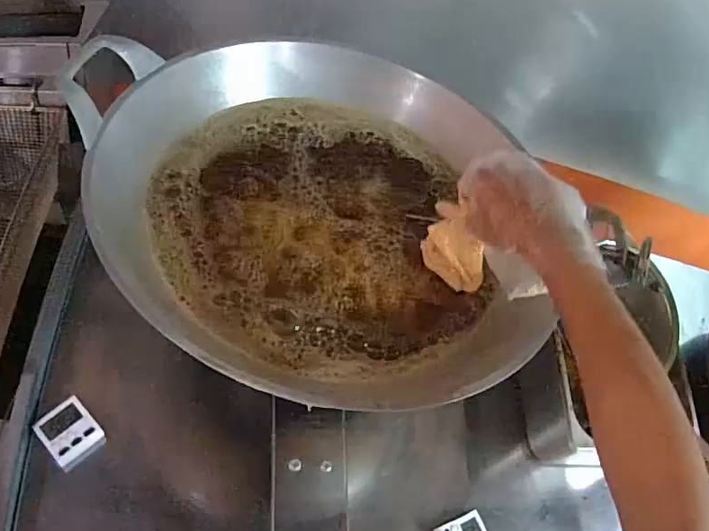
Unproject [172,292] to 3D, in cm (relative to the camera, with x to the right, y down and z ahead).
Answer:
(-16.8, 2.4, 49.2)

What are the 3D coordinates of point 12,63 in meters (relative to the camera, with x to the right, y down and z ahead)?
(-0.438, -0.285, 0.594)

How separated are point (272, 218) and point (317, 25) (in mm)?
478

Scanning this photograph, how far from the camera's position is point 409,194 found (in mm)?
662

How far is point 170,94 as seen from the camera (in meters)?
0.594

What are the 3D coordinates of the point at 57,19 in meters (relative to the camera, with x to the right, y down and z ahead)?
(-0.387, -0.350, 0.618)

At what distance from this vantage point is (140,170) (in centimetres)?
53.2

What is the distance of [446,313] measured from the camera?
1.883 ft

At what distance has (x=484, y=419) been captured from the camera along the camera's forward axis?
770mm

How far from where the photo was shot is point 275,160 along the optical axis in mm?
641

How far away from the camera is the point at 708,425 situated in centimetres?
85.6

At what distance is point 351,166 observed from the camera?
664 mm

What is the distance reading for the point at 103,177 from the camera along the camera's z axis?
473 mm
